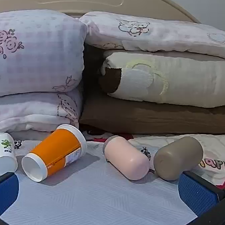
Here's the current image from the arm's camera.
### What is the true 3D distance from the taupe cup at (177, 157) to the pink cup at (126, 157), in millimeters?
102

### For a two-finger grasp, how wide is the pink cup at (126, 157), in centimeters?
5.8

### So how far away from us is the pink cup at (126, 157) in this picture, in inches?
19.4

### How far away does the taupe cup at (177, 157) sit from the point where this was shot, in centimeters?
46.7

